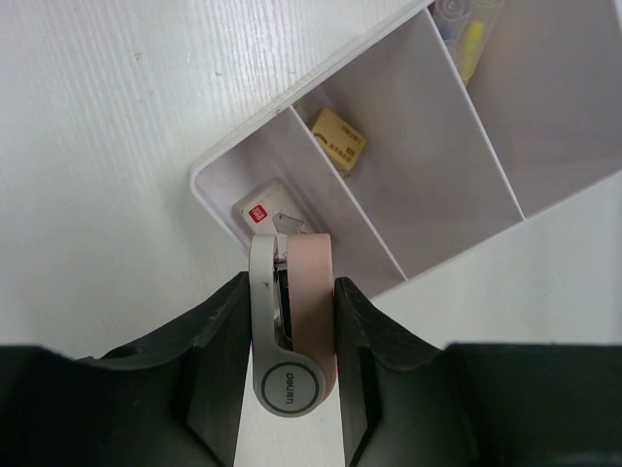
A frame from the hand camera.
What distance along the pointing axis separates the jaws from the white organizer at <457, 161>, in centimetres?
4.8
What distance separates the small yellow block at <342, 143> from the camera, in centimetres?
21.3
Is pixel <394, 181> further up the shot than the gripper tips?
yes
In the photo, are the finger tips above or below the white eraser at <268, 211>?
below
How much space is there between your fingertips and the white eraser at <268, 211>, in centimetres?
7.7
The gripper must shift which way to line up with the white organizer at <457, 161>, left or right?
right
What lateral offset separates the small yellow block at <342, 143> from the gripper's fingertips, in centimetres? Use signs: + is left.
-2.5
